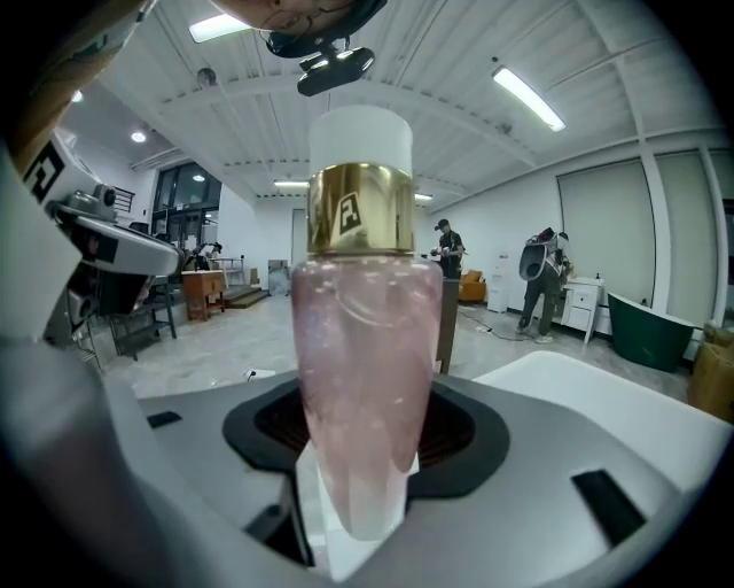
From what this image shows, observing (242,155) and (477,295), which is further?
(477,295)

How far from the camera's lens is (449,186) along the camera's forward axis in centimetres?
343.1

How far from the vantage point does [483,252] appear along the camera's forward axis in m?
3.403

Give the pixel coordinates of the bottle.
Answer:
(365,345)

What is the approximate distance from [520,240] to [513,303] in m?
1.190

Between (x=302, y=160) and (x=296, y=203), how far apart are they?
7.145 feet

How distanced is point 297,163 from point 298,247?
100.60 inches

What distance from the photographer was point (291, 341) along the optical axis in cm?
181.3

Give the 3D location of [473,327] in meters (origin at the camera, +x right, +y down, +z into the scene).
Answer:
(1.460, 0.537, 2.154)

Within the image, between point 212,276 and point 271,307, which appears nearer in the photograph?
point 212,276

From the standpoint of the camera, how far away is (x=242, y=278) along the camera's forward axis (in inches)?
178.83

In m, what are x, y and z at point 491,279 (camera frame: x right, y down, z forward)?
(2.409, -0.182, 2.953)

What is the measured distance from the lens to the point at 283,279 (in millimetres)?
4531

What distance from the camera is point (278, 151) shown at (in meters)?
2.359

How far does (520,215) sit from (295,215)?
18.363ft

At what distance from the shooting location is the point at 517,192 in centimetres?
240.5

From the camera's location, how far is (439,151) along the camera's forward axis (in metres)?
2.345

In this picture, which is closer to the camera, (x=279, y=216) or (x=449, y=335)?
(x=449, y=335)
